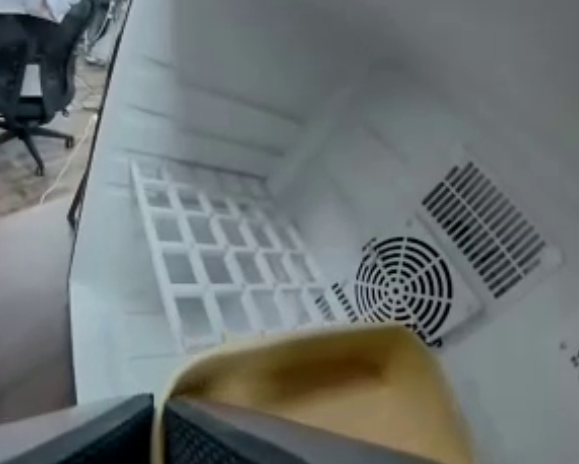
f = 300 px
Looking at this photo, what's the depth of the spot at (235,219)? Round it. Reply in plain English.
The estimated depth of the spot at (235,219) from the camera is 10 in.
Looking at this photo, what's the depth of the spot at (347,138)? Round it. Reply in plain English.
The estimated depth of the spot at (347,138) from the camera is 12 in.
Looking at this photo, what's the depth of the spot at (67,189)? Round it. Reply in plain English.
The estimated depth of the spot at (67,189) from the camera is 55 in.
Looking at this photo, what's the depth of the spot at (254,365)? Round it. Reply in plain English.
The estimated depth of the spot at (254,365) from the camera is 5 in.
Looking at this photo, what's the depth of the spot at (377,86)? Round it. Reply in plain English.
The estimated depth of the spot at (377,86) from the camera is 11 in.
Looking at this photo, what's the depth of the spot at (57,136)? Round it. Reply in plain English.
The estimated depth of the spot at (57,136) from the camera is 60 in.
